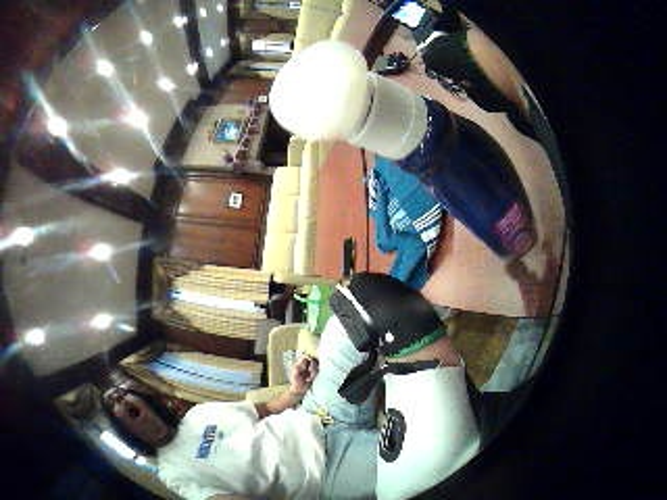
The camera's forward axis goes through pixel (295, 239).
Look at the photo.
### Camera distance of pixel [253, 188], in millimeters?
3800

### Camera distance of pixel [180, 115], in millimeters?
3257

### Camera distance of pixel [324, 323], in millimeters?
861

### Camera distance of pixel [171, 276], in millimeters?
3180

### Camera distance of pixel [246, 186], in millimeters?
3779

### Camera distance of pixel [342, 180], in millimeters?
709

